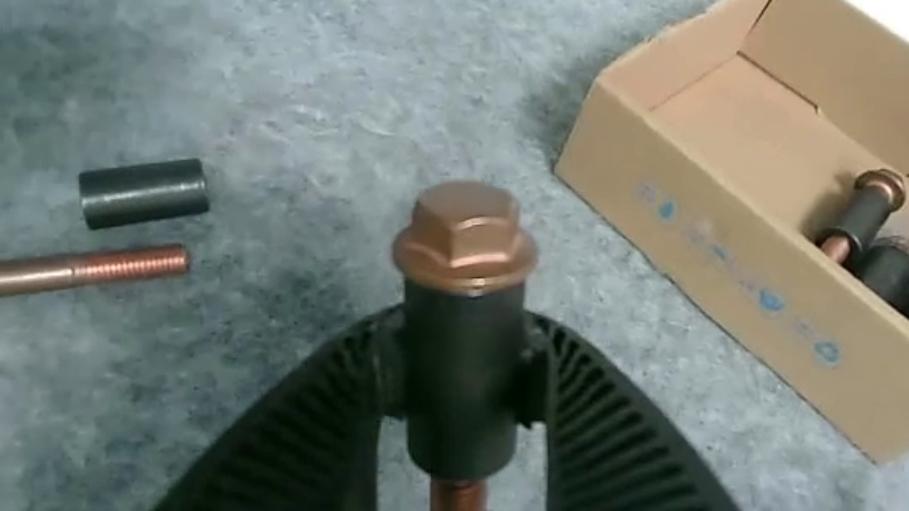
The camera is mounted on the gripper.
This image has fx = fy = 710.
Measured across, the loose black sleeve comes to 1.7 cm.
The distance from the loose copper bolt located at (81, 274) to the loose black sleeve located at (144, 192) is 2.9 cm.
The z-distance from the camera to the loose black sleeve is 21.7 cm.
